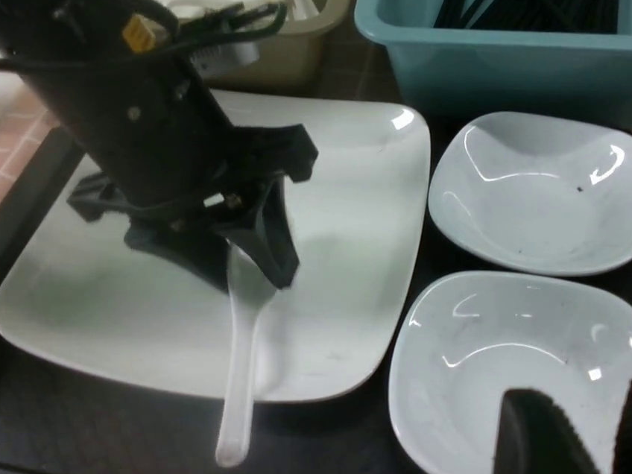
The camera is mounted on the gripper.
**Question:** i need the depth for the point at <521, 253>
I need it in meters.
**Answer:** 0.417 meters

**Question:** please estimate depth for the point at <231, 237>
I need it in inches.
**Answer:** 13.0 inches

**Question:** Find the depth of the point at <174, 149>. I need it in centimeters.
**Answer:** 30.9 centimeters

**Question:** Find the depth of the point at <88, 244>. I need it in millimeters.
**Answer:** 446 millimeters

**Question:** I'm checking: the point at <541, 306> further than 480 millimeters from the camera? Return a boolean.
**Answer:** False

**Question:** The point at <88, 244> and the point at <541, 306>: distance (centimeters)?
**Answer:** 28.5 centimeters

